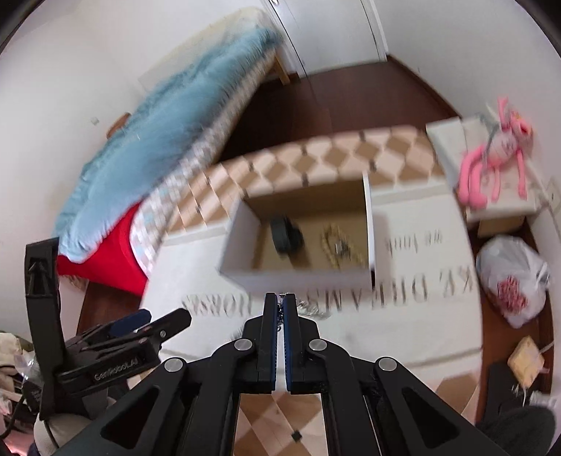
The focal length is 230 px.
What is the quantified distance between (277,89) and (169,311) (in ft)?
7.234

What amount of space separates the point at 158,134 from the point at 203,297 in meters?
0.503

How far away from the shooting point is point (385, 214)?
0.949 ft

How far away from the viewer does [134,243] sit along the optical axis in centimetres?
48.5

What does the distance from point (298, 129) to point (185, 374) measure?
145.4cm

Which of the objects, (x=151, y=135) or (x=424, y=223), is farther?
(x=151, y=135)

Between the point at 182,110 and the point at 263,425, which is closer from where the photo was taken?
the point at 263,425

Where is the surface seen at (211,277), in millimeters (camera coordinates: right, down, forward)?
(-113, 80, 351)

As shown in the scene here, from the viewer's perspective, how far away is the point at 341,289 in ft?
0.830

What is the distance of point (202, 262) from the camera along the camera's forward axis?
37.8 cm

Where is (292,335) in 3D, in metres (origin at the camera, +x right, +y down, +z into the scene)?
(0.005, 0.045, 0.087)

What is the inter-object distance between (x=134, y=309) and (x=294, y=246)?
1.224 meters

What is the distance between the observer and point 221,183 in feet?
1.600

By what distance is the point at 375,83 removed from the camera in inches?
54.47

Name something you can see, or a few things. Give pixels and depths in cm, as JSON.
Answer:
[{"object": "box", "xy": [241, 261], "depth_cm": 30.3}]

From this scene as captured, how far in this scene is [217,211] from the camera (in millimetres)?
440

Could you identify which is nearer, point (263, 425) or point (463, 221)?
point (263, 425)

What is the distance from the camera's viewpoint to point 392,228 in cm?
27.5
